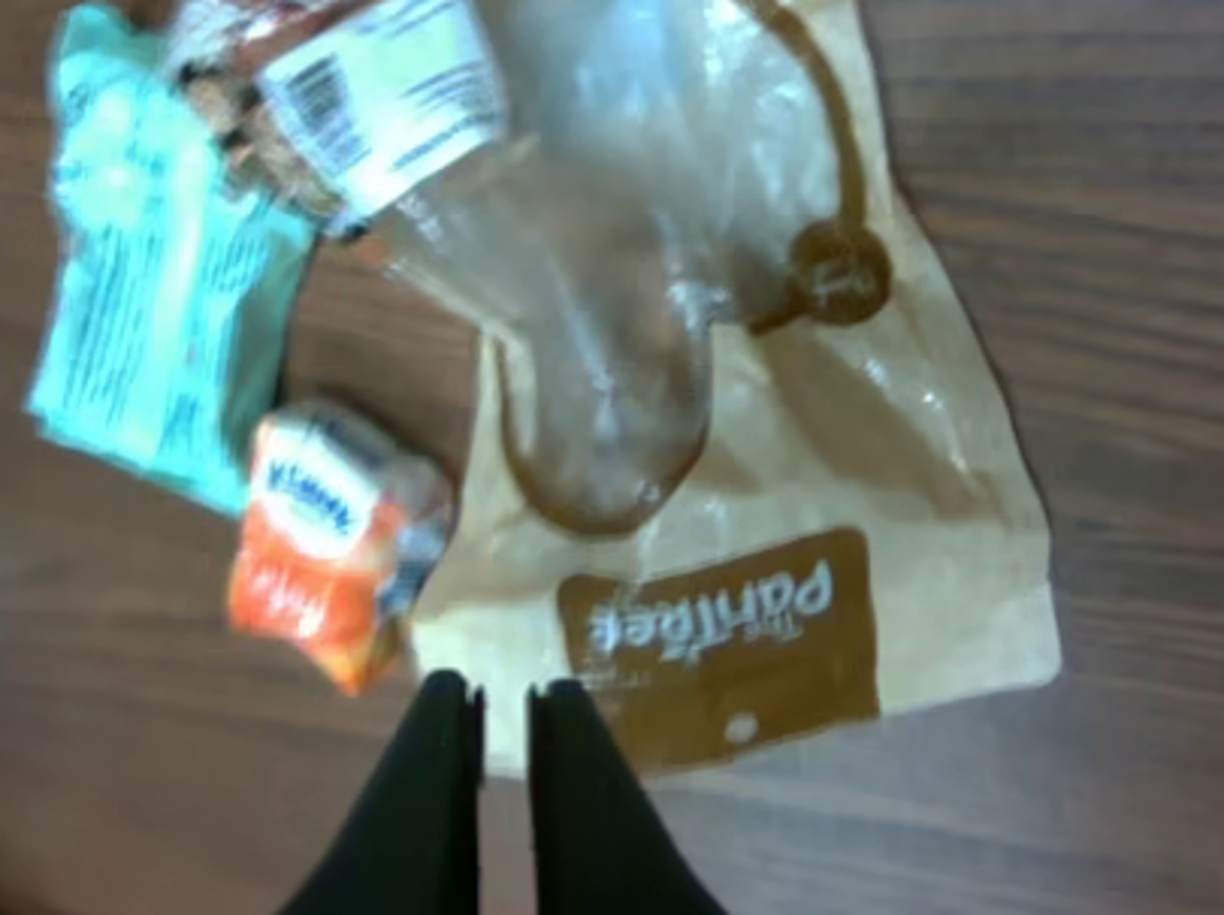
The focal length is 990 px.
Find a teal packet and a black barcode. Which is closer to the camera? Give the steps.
Teal packet: pixel (188, 252), depth ≈ 26.0 cm
Black barcode: pixel (315, 86), depth ≈ 20.8 cm
Compare the depths: 20.8 < 26.0
Answer: black barcode
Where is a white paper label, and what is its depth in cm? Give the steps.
Position in the image: (382, 89)
Opposite edges: (299, 151), (485, 44)
Apparent span = √((485 - 299)² + (151 - 44)²) = 215 px
Physical span ≈ 4.6 cm
Distance from the camera = focal length × physical span / apparent span = 990 × 4.6 / 215 = 21.2 cm
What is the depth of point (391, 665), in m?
0.30
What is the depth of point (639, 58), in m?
0.22
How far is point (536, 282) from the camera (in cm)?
24.2
